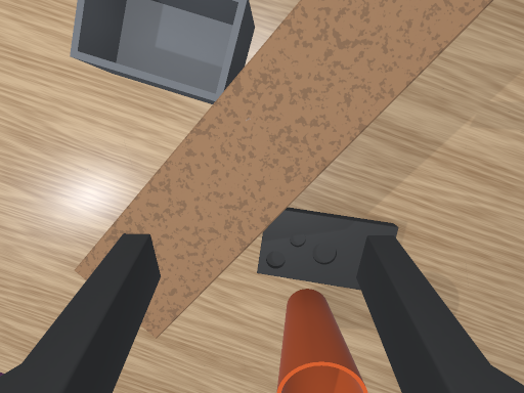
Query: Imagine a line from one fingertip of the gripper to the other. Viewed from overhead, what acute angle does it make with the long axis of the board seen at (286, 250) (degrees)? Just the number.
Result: 7
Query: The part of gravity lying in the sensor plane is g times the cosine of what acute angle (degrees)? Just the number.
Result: 78
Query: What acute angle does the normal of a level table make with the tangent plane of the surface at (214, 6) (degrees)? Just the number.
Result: 0
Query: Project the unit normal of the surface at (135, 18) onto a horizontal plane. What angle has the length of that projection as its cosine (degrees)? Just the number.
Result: 90
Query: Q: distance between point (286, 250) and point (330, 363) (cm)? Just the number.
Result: 11.1
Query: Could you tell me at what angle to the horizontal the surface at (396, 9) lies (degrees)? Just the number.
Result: 0
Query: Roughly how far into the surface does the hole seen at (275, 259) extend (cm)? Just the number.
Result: 0.6
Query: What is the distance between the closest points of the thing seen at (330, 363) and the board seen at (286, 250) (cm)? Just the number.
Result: 1.4
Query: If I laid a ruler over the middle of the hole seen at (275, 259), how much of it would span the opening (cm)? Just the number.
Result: 2.0
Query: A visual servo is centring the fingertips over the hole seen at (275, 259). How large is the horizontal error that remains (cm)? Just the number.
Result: 8.5
